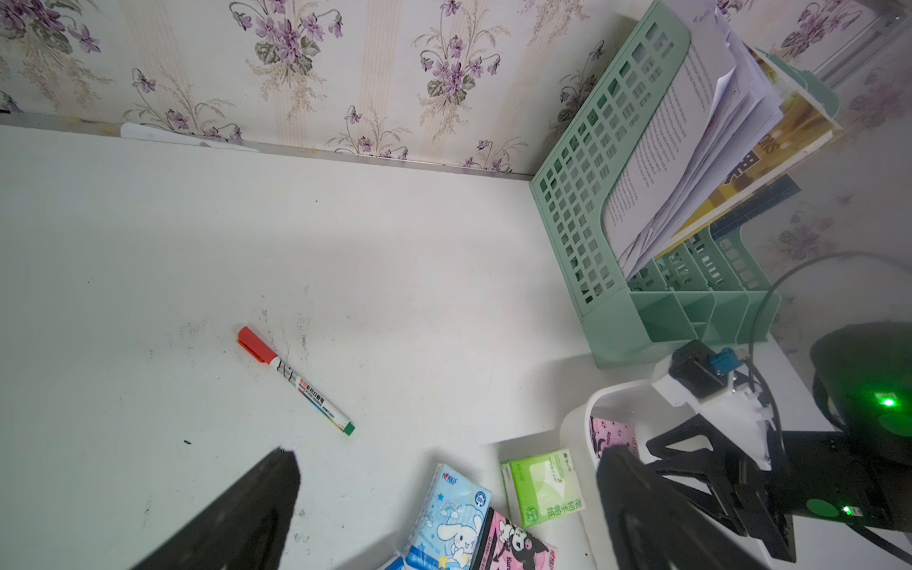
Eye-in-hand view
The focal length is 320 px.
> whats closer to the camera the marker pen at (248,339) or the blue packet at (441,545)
The blue packet.
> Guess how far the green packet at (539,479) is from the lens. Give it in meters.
0.317 m.
